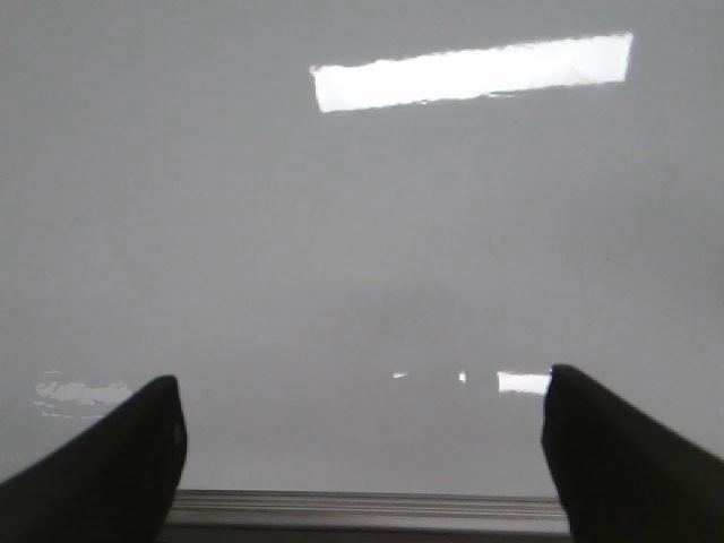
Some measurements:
Does the gap between the lens and pixel column 316, row 474 exceed 200 mm?

Yes

Does the gap between the lens and pixel column 506, row 61 exceed 100 mm?

Yes

Does the gap between the lens and pixel column 509, row 112 exceed 200 mm?

Yes

